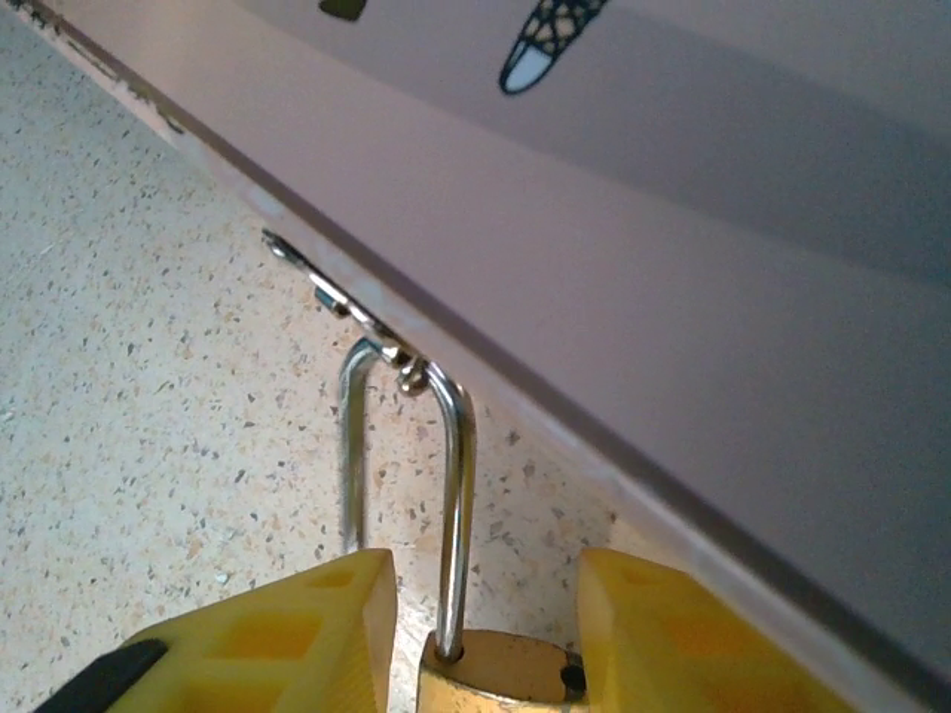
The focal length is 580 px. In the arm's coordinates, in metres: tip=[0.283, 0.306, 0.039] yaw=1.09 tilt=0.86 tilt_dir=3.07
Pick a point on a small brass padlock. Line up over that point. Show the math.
Small brass padlock: at (498, 681)
Going straight down, the gripper lands at: (546, 571)
Error right in the image: about -0.002 m
Error up in the image: about -0.017 m
Image right, in the arm's axes = (cos(yaw), sin(yaw)) = (cos(1.09), sin(1.09)) = (0.462, 0.887)
Image up, in the arm's axes = (-sin(yaw), cos(yaw)) = (-0.887, 0.462)
Move = error right * image right + error up * image up = -0.002 * (0.462, 0.887) + (-0.017) * (-0.887, 0.462) = (0.014, -0.010) m
Target = tip + move = (0.283, 0.306) + (0.014, -0.010) = (0.297, 0.296) m
Length of the move = sqrt(0.014^2 + (-0.010)^2) = 0.017 m
Already lined up (within 0.02 m)? 0.017 < 0.02, so yes
